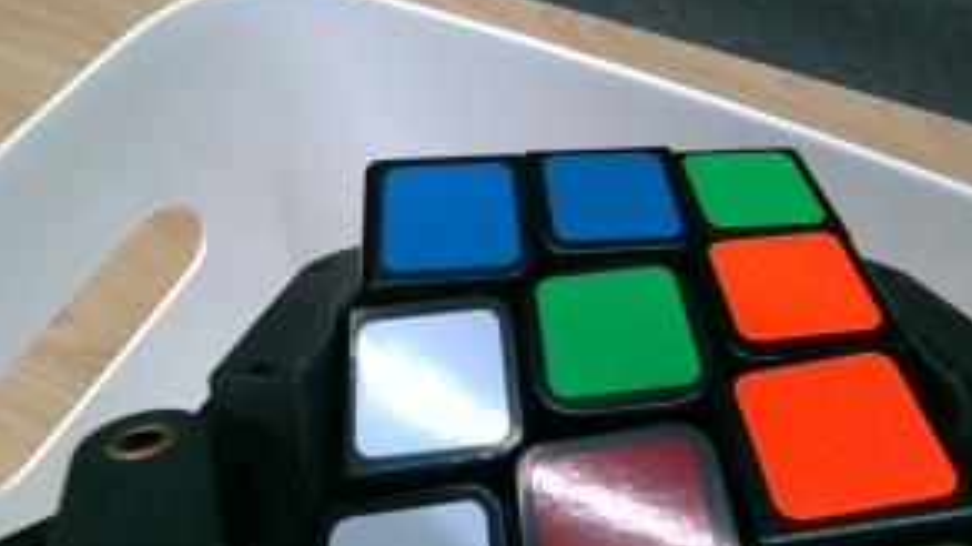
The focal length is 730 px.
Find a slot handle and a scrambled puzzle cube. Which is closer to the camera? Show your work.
Slot handle: pixel (68, 354), depth ≈ 28.7 cm
Scrambled puzzle cube: pixel (617, 361), depth ≈ 7.8 cm
Comparison: 7.8 < 28.7
Answer: scrambled puzzle cube
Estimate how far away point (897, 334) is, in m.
0.08
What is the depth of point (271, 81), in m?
0.18
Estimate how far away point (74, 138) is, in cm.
15.2
